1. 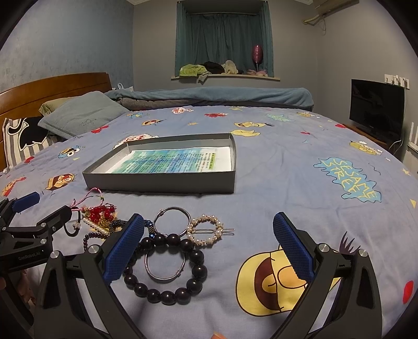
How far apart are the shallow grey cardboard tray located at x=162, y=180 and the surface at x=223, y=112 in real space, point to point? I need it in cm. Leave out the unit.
76.1

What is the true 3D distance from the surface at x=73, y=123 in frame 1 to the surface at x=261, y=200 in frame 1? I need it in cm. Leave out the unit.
100.0

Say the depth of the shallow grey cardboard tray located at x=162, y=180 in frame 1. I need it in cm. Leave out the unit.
22.6

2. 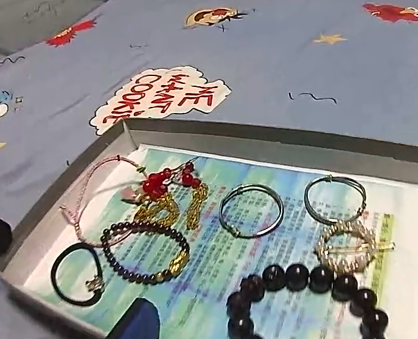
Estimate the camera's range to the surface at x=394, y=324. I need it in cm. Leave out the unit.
17.3

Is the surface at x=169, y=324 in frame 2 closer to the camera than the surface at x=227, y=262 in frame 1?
Nope

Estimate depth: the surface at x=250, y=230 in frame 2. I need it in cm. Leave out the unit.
25.5

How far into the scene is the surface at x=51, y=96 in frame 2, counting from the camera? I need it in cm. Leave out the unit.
50.0

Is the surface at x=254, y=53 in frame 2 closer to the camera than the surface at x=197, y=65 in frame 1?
Yep

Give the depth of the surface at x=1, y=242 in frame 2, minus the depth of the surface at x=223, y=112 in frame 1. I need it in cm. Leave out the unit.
-72.0

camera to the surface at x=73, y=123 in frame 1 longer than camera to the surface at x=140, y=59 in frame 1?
Nope

